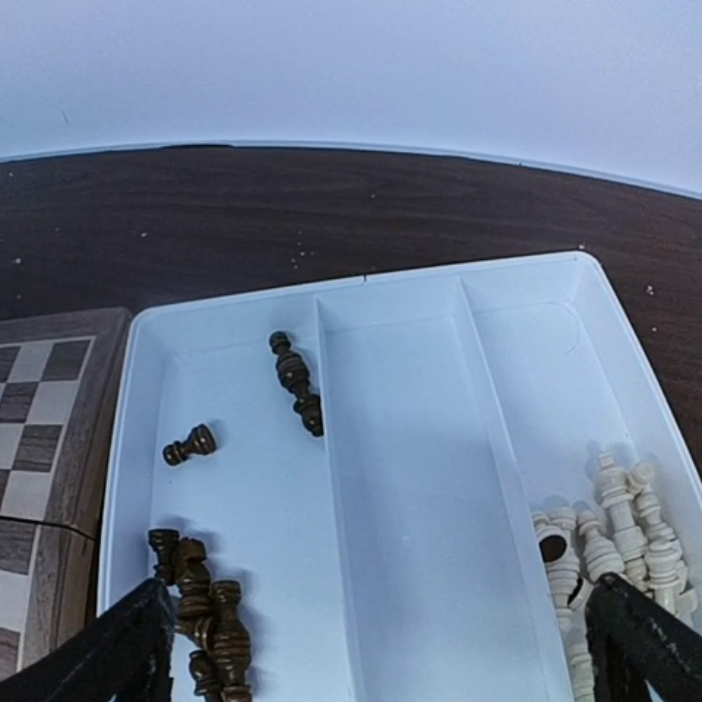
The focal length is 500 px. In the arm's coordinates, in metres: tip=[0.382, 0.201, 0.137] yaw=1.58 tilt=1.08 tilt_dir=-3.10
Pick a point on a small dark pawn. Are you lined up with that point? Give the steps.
Small dark pawn: pixel (199, 445)
Where the gripper would land if lowered straight down: (402, 647)
Error right in the picture ≈ -0.099 m
Error up in the picture ≈ 0.096 m
Picture right, in the arm's axes = (cos(yaw), sin(yaw)) = (cos(1.58), sin(1.58)) = (-0.009, 1.000)
Picture up, in the arm's axes = (-sin(yaw), cos(yaw)) = (-1.000, -0.009)
Move = error right * picture right + error up * picture up = -0.099 * (-0.009, 1.000) + 0.096 * (-1.000, -0.009) = (-0.095, -0.100) m
Goal = tip + move = (0.382, 0.201) + (-0.095, -0.100) = (0.287, 0.101) m
Distance to move = sqrt((-0.095)^2 + (-0.100)^2) = 0.138 m
Lined up (within 0.02 m)? 0.138 >= 0.02, so no
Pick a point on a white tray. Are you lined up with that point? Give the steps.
White tray: pixel (476, 383)
Where the gripper would land if lowered straight down: (402, 647)
Error right in the picture ≈ 0.044 m
Error up in the picture ≈ 0.132 m
Picture right, in the arm's axes = (cos(yaw), sin(yaw)) = (cos(1.58), sin(1.58)) = (-0.009, 1.000)
Picture up, in the arm's axes = (-sin(yaw), cos(yaw)) = (-1.000, -0.009)
Move = error right * picture right + error up * picture up = 0.044 * (-0.009, 1.000) + 0.132 * (-1.000, -0.009) = (-0.132, 0.043) m
Goal = tip + move = (0.382, 0.201) + (-0.132, 0.043) = (0.250, 0.244) m
Distance to move = sqrt((-0.132)^2 + 0.043^2) = 0.139 m
Lined up (within 0.02 m)? 0.139 >= 0.02, so no
